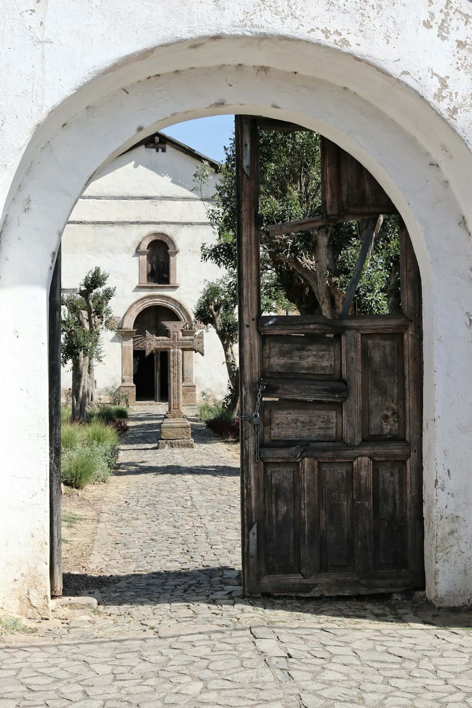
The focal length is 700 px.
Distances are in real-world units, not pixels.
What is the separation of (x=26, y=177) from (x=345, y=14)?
214cm

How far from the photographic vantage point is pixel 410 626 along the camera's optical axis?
13.9 ft

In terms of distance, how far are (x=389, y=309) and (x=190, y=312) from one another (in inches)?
674

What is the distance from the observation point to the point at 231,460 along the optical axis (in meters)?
13.3

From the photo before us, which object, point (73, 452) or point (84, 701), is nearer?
point (84, 701)

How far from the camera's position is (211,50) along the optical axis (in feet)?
13.8

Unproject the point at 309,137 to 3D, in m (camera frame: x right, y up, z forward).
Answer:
(1.25, 3.68, 11.88)

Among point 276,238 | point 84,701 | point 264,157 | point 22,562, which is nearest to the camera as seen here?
point 84,701

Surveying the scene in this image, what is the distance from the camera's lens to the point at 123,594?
5125 mm

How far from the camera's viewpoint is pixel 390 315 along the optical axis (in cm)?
488

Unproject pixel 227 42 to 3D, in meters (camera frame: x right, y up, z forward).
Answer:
(-0.05, 1.83, 4.12)

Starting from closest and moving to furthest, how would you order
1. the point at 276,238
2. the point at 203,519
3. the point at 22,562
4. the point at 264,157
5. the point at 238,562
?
the point at 22,562 < the point at 238,562 < the point at 203,519 < the point at 276,238 < the point at 264,157

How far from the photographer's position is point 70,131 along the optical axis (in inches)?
169

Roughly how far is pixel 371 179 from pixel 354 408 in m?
1.61

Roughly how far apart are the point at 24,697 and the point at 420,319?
131 inches

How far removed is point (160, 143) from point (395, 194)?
22846 mm

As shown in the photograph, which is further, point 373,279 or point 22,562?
point 373,279

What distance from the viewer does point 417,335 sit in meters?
4.86

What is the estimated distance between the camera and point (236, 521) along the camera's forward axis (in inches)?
314

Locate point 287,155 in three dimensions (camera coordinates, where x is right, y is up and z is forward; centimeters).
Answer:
(88, 341, 1199)

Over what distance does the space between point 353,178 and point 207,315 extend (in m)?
15.5

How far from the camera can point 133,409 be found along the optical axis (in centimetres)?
2439

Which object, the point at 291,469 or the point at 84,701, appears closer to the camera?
the point at 84,701
